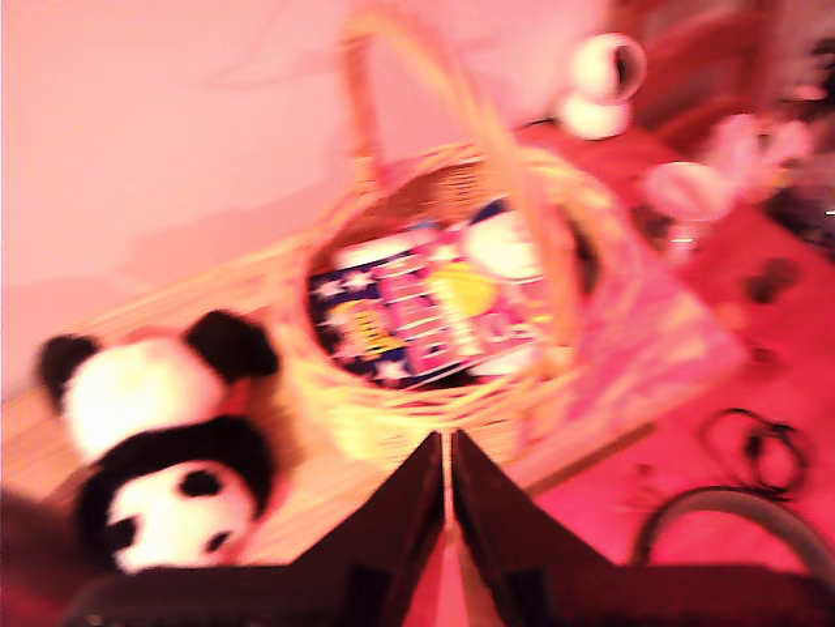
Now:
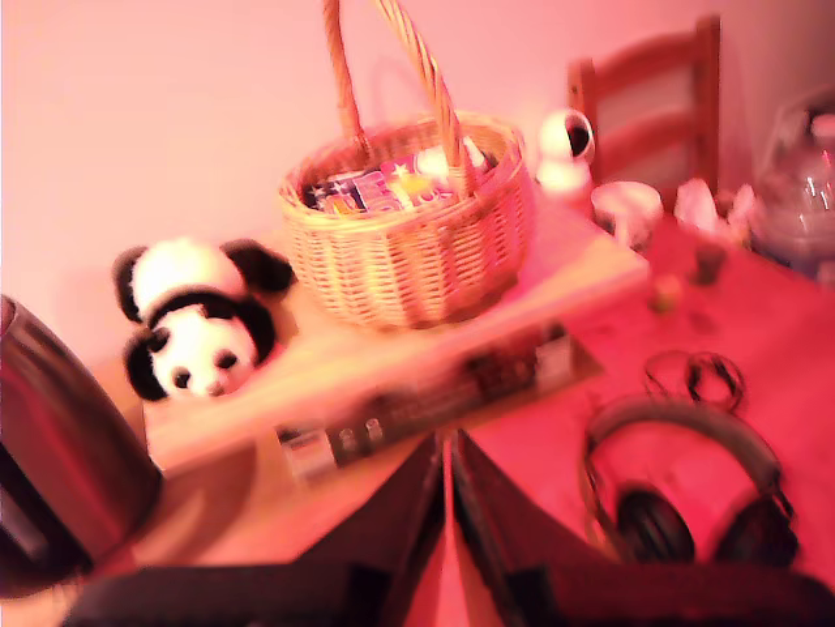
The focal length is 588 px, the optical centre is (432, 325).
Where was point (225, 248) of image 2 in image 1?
[190, 336]
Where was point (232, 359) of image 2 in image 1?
[225, 534]
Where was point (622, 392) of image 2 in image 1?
[675, 462]
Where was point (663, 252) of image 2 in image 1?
[717, 246]
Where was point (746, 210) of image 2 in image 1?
[795, 155]
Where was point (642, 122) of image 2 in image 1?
[693, 32]
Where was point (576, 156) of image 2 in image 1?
[620, 96]
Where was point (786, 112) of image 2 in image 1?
out of view
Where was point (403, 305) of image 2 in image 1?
hidden
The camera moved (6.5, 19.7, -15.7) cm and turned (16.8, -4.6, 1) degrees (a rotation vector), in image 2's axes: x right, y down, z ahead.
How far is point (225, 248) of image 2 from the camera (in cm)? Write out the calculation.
Same point in image 1: (190, 336)
Lens distortion: small
Without the rotation = (190, 336) rotated by (-16.8, 4.6, -1) degrees = (235, 516)
Parallax in y = 516 - 248 = 268 px
Pixels from centre = 516 - 325 = 191 px
Depth = (focal length * move down - pixels from centre * move ahead) / parallax = (588 * 19.7 - 191 * (-15.7)) / 268 = (11583.6 - (-2998.7)) / 268 = 14582.3 / 268 = 54.4 cm
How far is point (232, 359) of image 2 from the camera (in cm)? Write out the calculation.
Same point in image 1: (225, 534)
Lens distortion: small
Without the rotation = (225, 534) rotated by (-16.8, 4.6, -1) degrees = (253, 752)
Parallax in y = 752 - 359 = 393 px
Pixels from centre = 752 - 325 = 427 px
Depth = (focal length * move down - pixels from centre * move ahead) / parallax = (588 * 19.7 - 427 * (-15.7)) / 393 = (11583.6 - (-6703.9)) / 393 = 18287.5 / 393 = 46.5 cm
